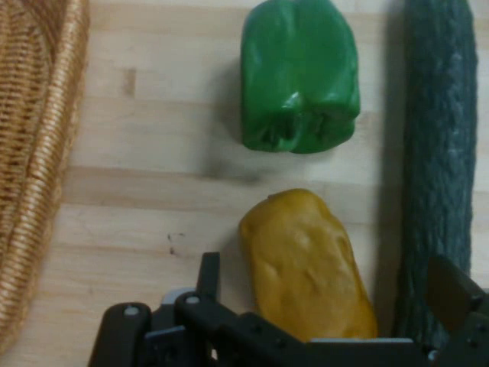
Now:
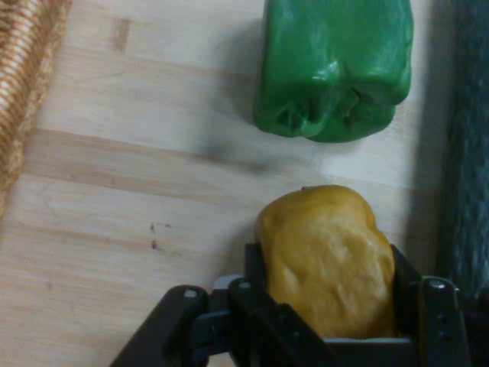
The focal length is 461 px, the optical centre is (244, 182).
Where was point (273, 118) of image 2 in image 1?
[257, 139]
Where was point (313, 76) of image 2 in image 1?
[282, 105]
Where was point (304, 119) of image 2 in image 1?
[281, 138]
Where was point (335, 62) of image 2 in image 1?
[296, 93]
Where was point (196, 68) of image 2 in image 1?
[194, 103]
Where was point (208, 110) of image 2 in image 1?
[207, 136]
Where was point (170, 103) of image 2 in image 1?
[175, 134]
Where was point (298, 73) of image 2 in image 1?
[269, 104]
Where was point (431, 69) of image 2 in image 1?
[389, 84]
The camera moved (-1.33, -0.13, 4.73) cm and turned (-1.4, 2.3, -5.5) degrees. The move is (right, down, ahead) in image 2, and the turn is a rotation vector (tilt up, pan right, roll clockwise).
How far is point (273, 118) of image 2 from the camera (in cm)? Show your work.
In image 1: (257, 139)
Lens distortion: small
With the camera's turn undone = (257, 139) rotated by (1.4, -2.3, 5.5) degrees = (243, 128)
Shift in x = 243 − 273 = -30 px
Pixels from centre = 243 − 244 = -1 px
Depth = (focal length × move right − pixels from centre × move ahead) ÷ shift = (461 × (-1.33) − (-1) × 4.73) ÷ (-30) = (-613.13 − (-4.73)) ÷ (-30) = -608.4 ÷ (-30) = 20.3 cm
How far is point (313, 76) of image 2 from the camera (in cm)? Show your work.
In image 1: (282, 105)
Lens distortion: small
With the camera's turn undone = (282, 105) rotated by (1.4, -2.3, 5.5) degrees = (271, 97)
Shift in x = 271 − 313 = -42 px
Pixels from centre = 271 − 244 = 27 px
Depth = (focal length × move right − pixels from centre × move ahead) ÷ shift = (461 × (-1.33) − 27 × 4.73) ÷ (-42) = (-613.13 − 127.71) ÷ (-42) = -740.84 ÷ (-42) = 17.6 cm
